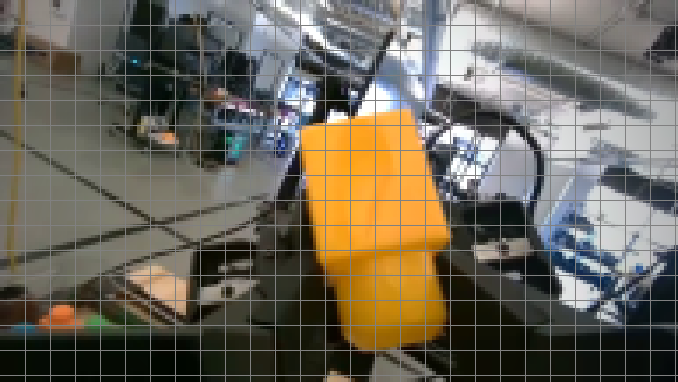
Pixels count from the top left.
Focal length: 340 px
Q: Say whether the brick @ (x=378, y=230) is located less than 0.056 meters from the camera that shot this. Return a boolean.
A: False
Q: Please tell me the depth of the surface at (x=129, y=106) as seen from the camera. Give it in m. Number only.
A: 4.94
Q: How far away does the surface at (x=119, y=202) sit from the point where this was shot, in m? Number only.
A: 2.74
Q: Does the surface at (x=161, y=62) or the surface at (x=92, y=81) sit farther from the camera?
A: surface at (x=92, y=81)
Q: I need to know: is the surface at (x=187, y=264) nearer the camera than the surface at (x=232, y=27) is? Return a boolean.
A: True
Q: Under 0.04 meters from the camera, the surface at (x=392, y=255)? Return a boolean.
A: False
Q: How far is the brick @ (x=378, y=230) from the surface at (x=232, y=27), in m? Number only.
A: 5.69
